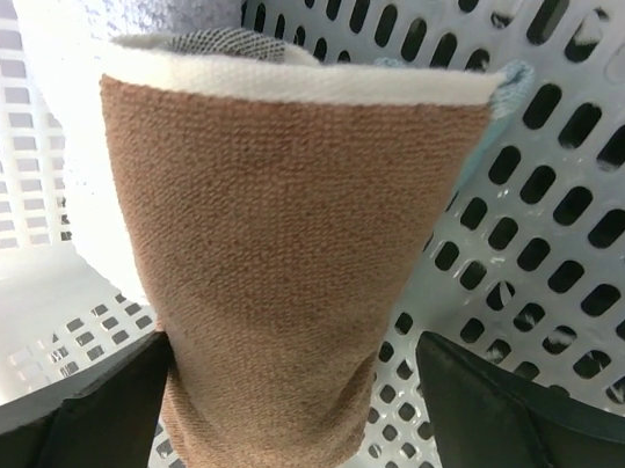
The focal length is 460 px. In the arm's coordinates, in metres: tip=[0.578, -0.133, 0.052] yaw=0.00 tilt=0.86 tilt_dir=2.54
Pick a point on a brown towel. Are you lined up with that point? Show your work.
Brown towel: pixel (284, 188)
Going straight down, the gripper lands at: (292, 342)
Gap right in the picture ≈ 0.034 m
Gap up in the picture ≈ 0.063 m
Picture right, in the arm's axes = (cos(yaw), sin(yaw)) = (cos(0.00), sin(0.00)) = (1.000, 0.000)
Picture up, in the arm's axes = (-sin(yaw), cos(yaw)) = (0.000, 1.000)
Move = gap right × picture right + gap up × picture up = 0.034 × (1.000, 0.000) + 0.063 × (0.000, 1.000) = (0.034, 0.063) m
Goal = tip + move = (0.578, -0.133) + (0.034, 0.063) = (0.612, -0.070) m
Distance to move = √(0.034² + 0.063²) = 0.072 m
Lined up (within 0.02 m)? 0.072 ≥ 0.02, so no
